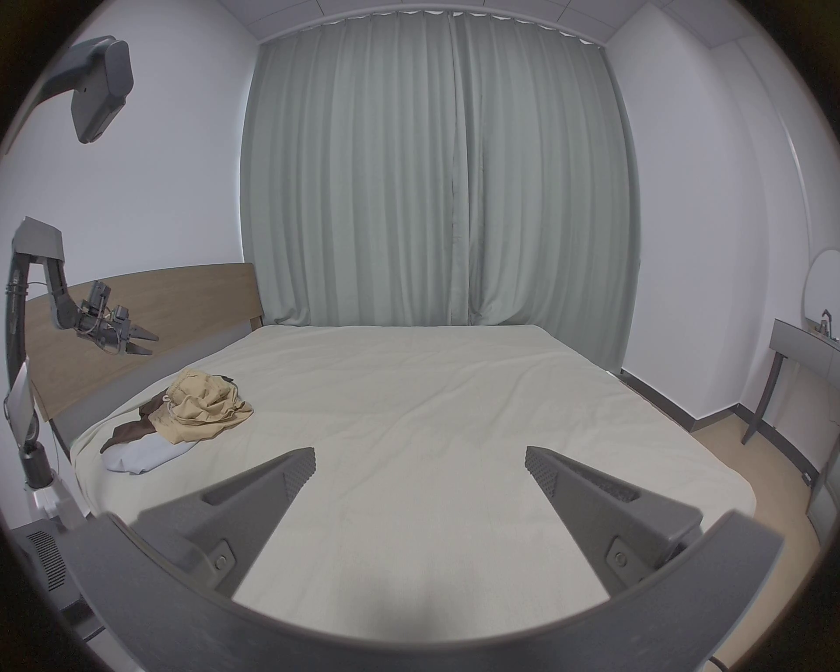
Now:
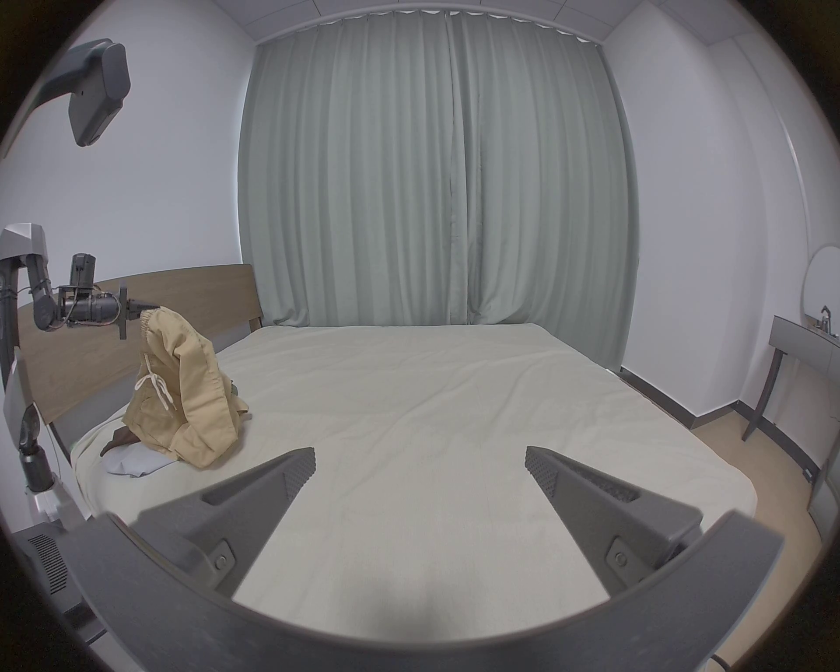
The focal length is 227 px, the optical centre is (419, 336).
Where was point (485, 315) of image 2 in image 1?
[486, 316]
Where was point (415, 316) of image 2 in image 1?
[416, 317]
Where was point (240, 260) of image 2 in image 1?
[242, 259]
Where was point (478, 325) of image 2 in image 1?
[479, 326]
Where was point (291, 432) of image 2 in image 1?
[291, 431]
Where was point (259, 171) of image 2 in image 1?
[261, 170]
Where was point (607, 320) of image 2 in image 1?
[607, 322]
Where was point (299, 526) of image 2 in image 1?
[298, 525]
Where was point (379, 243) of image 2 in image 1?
[380, 243]
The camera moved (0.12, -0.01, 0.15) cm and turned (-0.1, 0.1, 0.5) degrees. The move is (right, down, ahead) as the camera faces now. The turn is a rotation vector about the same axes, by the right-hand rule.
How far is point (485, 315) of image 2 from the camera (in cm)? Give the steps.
In image 1: (486, 316)
Lens distortion: small
Without the rotation = (486, 316) rotated by (0.1, -0.1, -0.5) degrees = (485, 315)
Shift in x = 485 − 485 = 0 px, too small to triangulate
Depth by eye ≈ 143.7 cm
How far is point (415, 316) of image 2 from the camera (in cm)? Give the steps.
In image 1: (416, 317)
Lens distortion: small
Without the rotation = (416, 317) rotated by (0.1, -0.1, -0.5) degrees = (415, 317)
Shift in y = 317 − 316 = 1 px, too small to triangulate
Depth by eye ≈ 151.0 cm
